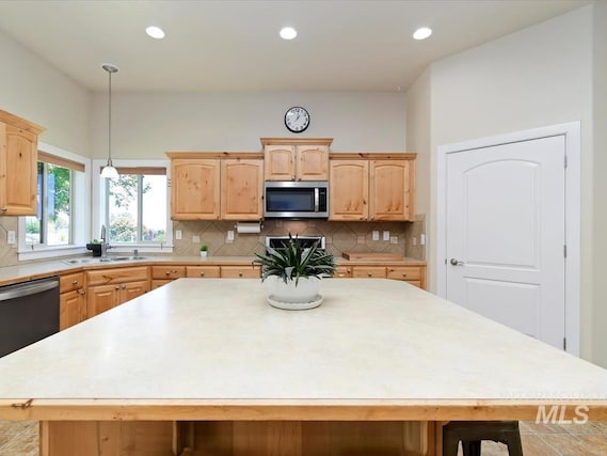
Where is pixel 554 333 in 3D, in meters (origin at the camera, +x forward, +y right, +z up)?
(2.67, 2.06, -0.87)

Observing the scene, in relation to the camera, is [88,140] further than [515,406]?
Yes

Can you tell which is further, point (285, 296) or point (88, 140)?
point (88, 140)

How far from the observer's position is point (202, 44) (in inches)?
117

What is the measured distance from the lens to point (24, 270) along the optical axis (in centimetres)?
246

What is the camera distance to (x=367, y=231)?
4.08 metres

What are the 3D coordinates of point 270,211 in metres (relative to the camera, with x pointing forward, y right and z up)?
(3.68, -0.40, 0.19)

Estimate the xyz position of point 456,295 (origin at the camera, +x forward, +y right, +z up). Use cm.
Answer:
(323, 153, -68)

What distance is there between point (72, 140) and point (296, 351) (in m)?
4.10

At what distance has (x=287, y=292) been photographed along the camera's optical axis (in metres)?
1.31

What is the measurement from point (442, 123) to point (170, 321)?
129 inches

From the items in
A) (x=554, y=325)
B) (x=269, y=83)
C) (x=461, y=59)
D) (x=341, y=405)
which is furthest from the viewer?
(x=269, y=83)

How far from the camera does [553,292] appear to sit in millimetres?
2684

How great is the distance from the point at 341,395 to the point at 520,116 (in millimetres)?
3189

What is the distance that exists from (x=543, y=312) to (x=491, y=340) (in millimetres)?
2304

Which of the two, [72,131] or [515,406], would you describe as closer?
[515,406]

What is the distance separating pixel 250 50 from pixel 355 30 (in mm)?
1039

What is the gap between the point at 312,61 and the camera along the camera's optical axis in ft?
10.9

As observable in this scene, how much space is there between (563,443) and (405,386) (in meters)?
2.05

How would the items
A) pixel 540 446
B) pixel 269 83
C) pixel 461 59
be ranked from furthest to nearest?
1. pixel 269 83
2. pixel 461 59
3. pixel 540 446

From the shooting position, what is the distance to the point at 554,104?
270 cm

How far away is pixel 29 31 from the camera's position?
271 cm

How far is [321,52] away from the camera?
10.4 feet
